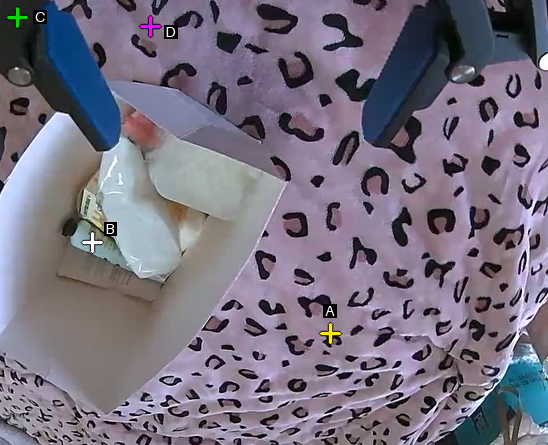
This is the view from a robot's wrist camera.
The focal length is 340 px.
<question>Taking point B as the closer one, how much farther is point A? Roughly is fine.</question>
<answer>Depth difference is 143 mm.</answer>
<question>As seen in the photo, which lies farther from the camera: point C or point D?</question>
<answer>Point D is more distant.</answer>
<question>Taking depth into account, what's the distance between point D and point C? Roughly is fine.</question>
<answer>Close to 263 mm.</answer>
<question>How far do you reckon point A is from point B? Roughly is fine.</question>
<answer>My estimate is 291 mm.</answer>
